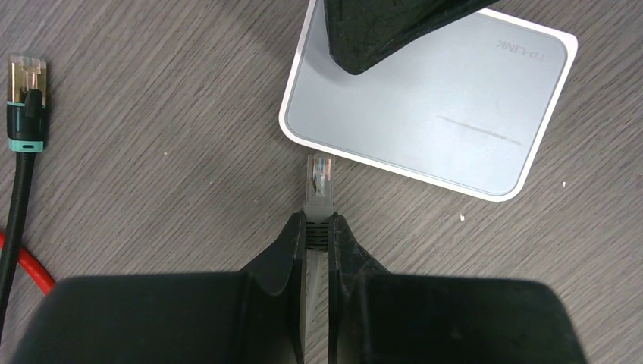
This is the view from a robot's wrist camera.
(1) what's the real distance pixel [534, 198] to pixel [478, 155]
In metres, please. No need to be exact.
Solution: My estimate is 0.05 m.
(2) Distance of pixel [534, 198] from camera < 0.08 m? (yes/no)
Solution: No
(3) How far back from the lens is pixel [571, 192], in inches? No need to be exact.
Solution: It's about 6 in away.
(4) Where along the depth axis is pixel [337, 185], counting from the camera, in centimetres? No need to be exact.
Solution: It's about 16 cm away.
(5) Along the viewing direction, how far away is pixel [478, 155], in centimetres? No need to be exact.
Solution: It's about 13 cm away.
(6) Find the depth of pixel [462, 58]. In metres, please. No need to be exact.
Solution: It's 0.12 m away.
